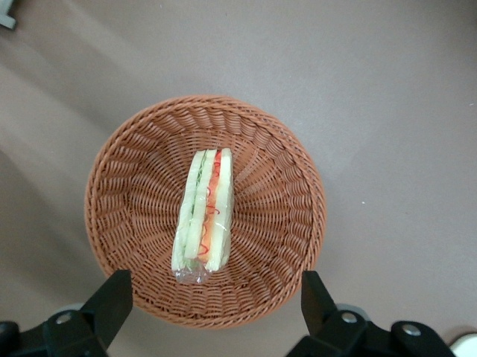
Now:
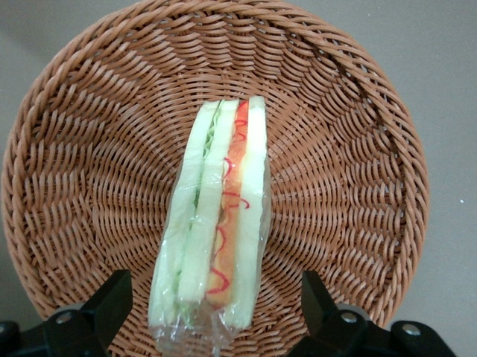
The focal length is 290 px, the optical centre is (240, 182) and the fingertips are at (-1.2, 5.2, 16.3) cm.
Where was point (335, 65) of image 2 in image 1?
[267, 132]
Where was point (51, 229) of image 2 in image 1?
[110, 228]
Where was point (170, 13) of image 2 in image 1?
[175, 109]
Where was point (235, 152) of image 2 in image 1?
[213, 184]
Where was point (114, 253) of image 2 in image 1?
[146, 242]
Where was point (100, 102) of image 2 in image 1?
[136, 153]
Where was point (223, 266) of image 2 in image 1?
[205, 242]
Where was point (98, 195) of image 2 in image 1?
[135, 207]
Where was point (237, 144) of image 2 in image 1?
[214, 179]
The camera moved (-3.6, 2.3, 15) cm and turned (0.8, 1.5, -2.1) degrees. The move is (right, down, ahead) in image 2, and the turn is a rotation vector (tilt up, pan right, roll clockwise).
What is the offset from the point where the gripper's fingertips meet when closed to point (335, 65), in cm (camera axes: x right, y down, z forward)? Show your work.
Match in image 1: (267, 132)
Lens distortion: small
Corrected for the turn = (267, 132) rotated by (-0.8, -1.5, 2.1) degrees = (261, 137)
Disparity in x = 261 - 335 = -74 px
Pixels from centre = 261 - 240 = 21 px
Depth = (focal length * move right - pixels from centre * move ahead) / disparity = (290 * (-3.6) - 21 * 15) / (-74) = (-1044 - 315) / (-74) = -1359 / (-74) = 18.4 cm
Right of the camera = (x - centre x) * depth / focal length = (335 - 240) * 18.4 / 290 = 6.0 cm
Down from the camera = (y - centre y) * depth / focal length = (65 - 182) * 18.4 / 290 = -7.4 cm
Offset = (right, down, depth) - fingertips = (6.0, -7.4, 18.4) - (-1.2, 5.2, 16.3) = (7.2, -12.6, 2.1) cm
Would the fingertips close on that exact spot? no
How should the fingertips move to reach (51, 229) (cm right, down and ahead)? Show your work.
Match in image 1: (110, 228)
Lens distortion: small
Corrected for the turn = (110, 228) rotated by (-0.8, -1.5, 2.1) degrees = (99, 228)
Disparity in x = 99 - 51 = 48 px
Pixels from centre = 99 - 240 = -141 px
Depth = (focal length * move right - pixels from centre * move ahead) / disparity = (290 * (-3.6) - (-141) * 15) / 48 = (-1044 - (-2115)) / 48 = 1071 / 48 = 22.3 cm
Right of the camera = (x - centre x) * depth / focal length = (51 - 240) * 22.3 / 290 = -14.5 cm
Down from the camera = (y - centre y) * depth / focal length = (229 - 182) * 22.3 / 290 = 3.6 cm
Offset = (right, down, depth) - fingertips = (-14.5, 3.6, 22.3) - (-1.2, 5.2, 16.3) = (-13.3, -1.6, 6.0) cm
Would the fingertips close on that exact spot? no
